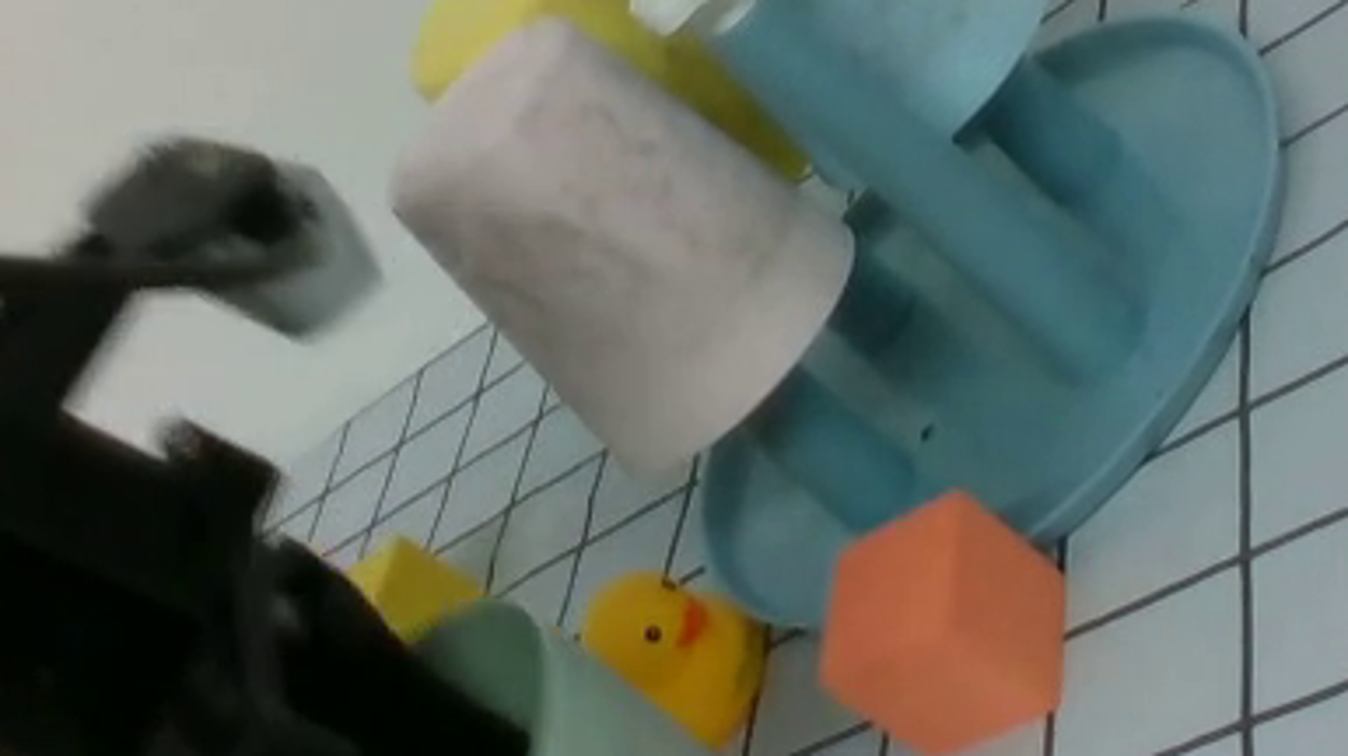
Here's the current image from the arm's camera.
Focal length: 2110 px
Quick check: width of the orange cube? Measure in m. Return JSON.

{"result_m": 0.052}

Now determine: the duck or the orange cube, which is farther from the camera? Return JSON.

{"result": "duck"}

